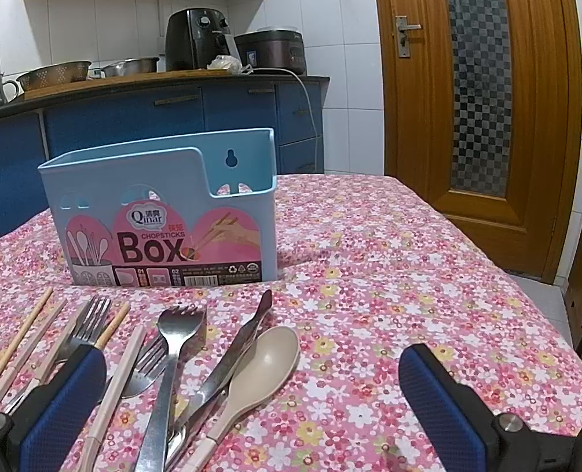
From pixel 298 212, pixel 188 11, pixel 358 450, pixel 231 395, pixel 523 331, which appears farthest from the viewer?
pixel 188 11

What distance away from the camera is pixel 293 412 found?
15.2 centimetres

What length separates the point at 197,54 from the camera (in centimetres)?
111.7

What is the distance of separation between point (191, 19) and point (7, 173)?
88.6 centimetres

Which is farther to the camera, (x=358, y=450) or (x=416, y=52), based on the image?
(x=416, y=52)

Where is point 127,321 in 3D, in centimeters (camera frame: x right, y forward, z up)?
(-11.2, 22.2, -5.9)

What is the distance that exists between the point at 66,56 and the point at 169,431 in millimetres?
1317

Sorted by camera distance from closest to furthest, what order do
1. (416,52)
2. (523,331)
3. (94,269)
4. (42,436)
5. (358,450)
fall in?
(42,436) < (358,450) < (523,331) < (94,269) < (416,52)

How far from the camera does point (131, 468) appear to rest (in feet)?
0.39

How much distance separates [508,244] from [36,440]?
163.5 cm

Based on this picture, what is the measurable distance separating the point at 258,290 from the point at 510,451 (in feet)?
0.70

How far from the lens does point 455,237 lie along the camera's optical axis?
0.34 meters

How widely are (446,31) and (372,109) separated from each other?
496mm

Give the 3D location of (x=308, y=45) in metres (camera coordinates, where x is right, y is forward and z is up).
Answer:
(0.101, 1.493, 0.889)

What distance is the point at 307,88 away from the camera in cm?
143.0

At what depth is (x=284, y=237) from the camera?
0.35m

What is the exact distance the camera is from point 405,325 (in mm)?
213

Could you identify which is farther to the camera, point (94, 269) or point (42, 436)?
point (94, 269)

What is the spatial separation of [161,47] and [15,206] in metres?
1.09

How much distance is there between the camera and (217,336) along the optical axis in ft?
0.68

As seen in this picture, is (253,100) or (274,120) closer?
(253,100)

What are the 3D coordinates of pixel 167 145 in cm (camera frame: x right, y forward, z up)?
(-10.4, 28.4, 7.8)

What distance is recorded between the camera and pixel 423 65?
126.3cm
